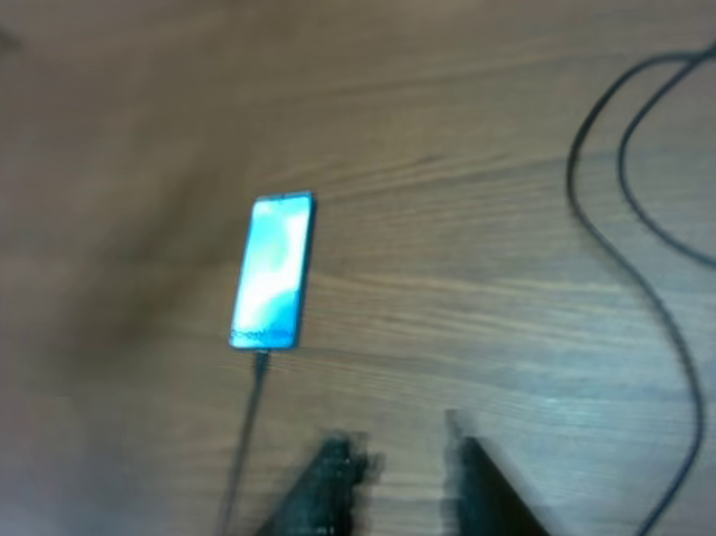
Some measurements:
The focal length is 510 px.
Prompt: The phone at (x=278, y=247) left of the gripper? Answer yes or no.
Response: yes

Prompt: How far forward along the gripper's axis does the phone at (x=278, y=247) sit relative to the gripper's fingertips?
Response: 40.3 cm

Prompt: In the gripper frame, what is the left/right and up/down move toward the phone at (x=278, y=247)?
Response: 13.9 cm left, 11.4 cm down

